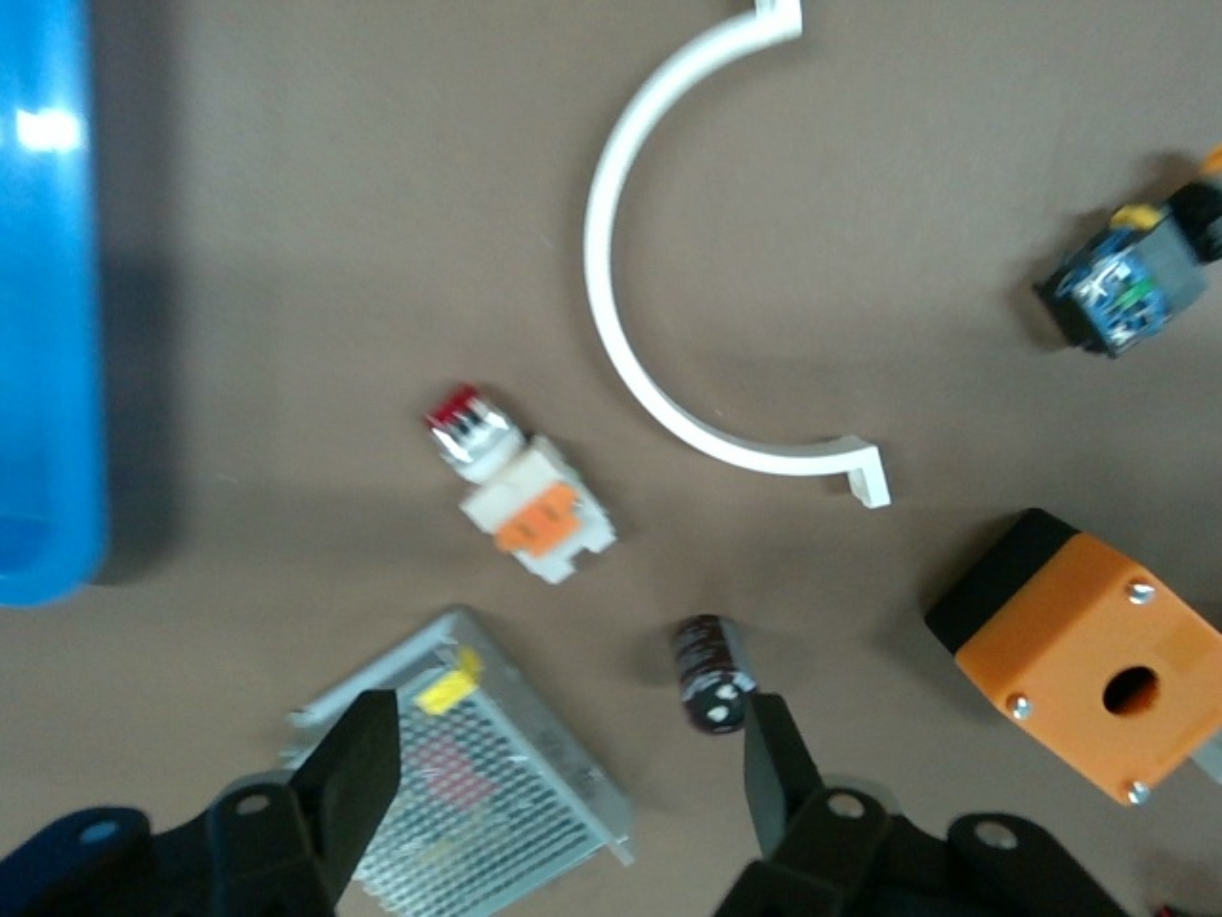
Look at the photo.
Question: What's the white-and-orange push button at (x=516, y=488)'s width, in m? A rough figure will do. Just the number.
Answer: 0.04

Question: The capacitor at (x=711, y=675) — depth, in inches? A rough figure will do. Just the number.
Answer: 11

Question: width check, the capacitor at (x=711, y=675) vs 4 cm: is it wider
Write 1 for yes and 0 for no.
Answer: 0

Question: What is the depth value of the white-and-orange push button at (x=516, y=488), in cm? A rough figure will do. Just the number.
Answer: 27

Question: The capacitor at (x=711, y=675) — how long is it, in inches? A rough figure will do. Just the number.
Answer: 2

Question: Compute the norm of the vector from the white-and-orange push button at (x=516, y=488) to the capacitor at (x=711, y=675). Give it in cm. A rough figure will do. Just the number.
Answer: 10

